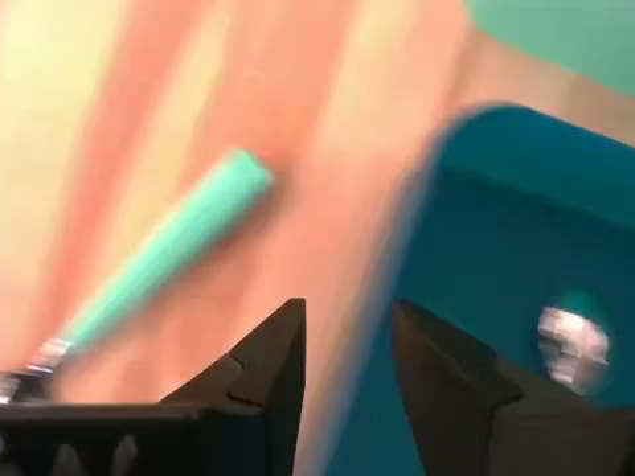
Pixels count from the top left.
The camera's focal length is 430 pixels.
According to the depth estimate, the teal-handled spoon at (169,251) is 176 mm from the camera.
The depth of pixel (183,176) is 176 mm.
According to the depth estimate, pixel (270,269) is 181 mm from the camera.
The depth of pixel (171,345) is 185 mm.
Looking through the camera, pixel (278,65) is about 171 mm away.
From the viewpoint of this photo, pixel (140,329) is 184 mm away.
